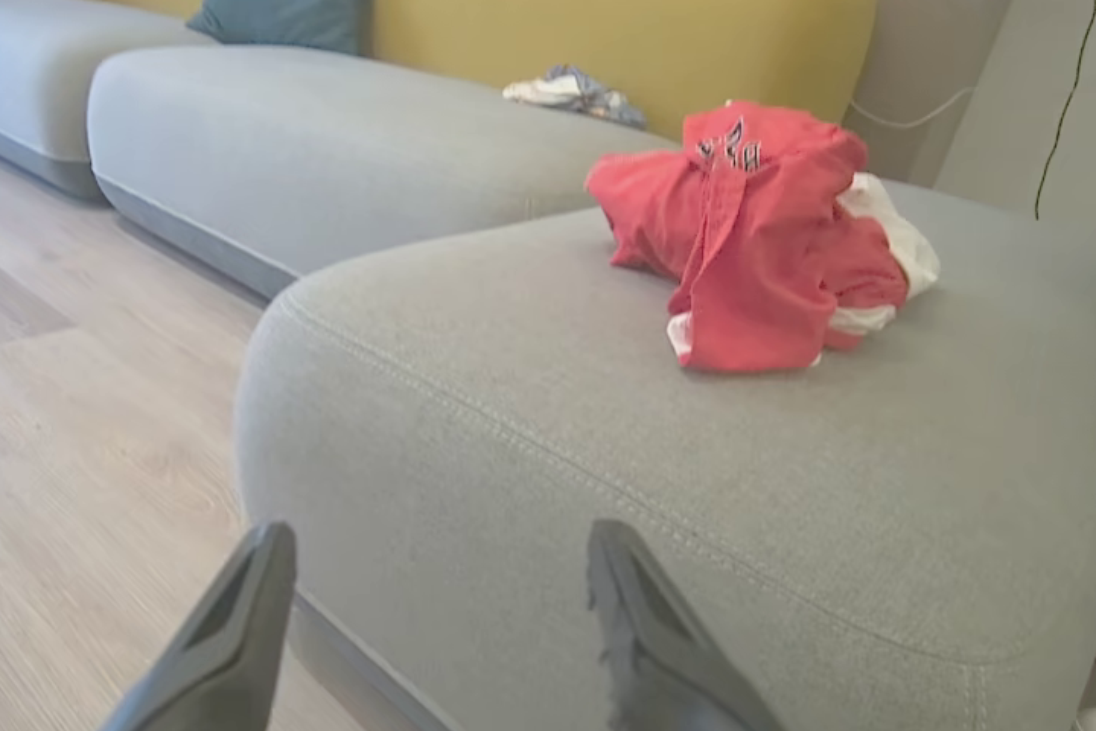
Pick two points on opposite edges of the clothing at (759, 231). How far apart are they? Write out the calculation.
True size ≈ 13.1 cm
Endpoints: (679, 284), (863, 163)
Size in pixels = √((863 − 679)² + (284 − 163)²) = 220 px
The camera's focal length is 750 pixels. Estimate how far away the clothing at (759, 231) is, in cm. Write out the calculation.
Distance = focal length × true size / size in pixels = 750 × 13.1 / 220 = 44.7 cm
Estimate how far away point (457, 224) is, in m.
0.950
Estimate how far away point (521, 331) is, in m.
0.468
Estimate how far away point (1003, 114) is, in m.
1.413
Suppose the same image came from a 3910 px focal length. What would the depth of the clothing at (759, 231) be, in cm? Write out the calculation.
Distance = focal length × true size / size in pixels = 3910 × 13.1 / 220 = 232.8 cm
